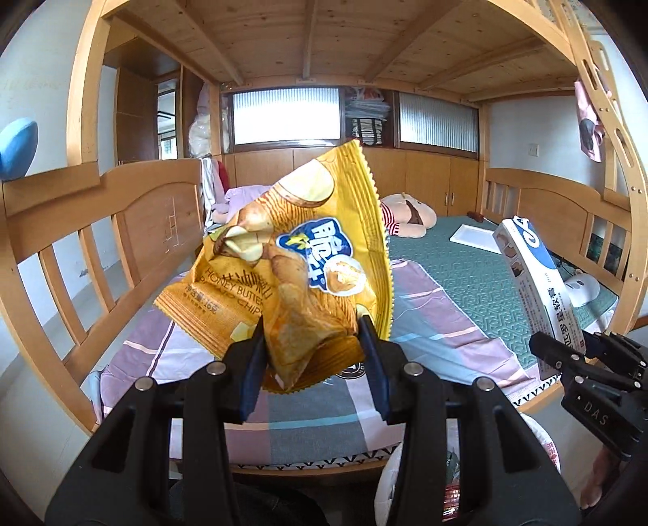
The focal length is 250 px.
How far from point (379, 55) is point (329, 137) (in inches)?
27.10

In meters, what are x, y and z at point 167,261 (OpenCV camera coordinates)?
(-0.541, 0.006, 0.808)

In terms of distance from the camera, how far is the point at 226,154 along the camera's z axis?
56.41 inches

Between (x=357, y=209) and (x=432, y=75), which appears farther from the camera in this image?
(x=432, y=75)

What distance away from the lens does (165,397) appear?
0.064m

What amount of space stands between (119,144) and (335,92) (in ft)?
6.436

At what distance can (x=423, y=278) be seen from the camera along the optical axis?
0.789 metres

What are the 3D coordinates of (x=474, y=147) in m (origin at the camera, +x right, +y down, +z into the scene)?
(1.250, -0.878, 1.503)

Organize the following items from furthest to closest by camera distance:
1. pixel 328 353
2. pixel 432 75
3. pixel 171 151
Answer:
pixel 171 151 > pixel 432 75 > pixel 328 353

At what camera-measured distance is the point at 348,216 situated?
0.383ft

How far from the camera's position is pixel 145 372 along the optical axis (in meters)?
0.420

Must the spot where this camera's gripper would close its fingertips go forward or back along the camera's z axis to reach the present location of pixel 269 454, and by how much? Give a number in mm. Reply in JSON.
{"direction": "forward", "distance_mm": 165}

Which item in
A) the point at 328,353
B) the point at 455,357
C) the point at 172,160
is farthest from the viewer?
the point at 172,160

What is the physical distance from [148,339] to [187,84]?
166.9 cm

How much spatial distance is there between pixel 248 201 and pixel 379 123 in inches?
44.76

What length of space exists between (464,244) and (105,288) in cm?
145.7

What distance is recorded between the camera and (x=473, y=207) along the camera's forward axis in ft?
5.428

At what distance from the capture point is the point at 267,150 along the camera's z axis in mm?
1445

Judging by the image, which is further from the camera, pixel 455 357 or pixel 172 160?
pixel 172 160

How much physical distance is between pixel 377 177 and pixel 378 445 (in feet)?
5.023

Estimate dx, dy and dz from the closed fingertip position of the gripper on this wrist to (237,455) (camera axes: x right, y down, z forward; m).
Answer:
(-0.119, 0.272, 0.157)

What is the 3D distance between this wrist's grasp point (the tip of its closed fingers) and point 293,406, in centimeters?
34.2

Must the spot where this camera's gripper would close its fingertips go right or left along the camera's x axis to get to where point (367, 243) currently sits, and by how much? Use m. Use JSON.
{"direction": "right", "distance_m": 0.026}

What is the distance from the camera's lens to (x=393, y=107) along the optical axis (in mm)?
1430

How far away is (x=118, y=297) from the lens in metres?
0.531

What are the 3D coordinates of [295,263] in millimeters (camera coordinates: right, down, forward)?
(-9, 1, 115)

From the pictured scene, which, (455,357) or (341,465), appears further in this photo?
(455,357)
